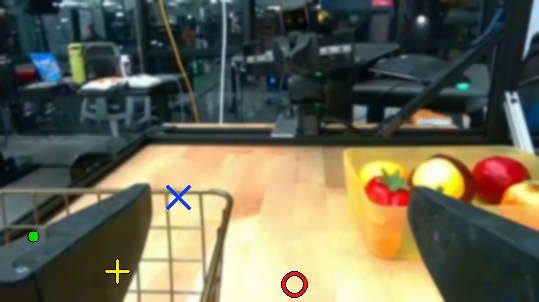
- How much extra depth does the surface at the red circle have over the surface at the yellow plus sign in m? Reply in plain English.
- The surface at the red circle sits 0.285 metres further back.
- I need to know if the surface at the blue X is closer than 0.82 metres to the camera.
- yes
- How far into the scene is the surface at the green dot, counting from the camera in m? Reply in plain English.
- The camera is 0.067 metres from the surface at the green dot.
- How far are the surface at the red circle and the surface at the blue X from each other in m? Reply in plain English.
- Approximately 0.253 metres.
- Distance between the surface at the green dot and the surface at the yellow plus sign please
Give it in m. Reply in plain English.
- Just about 0.022 metres.
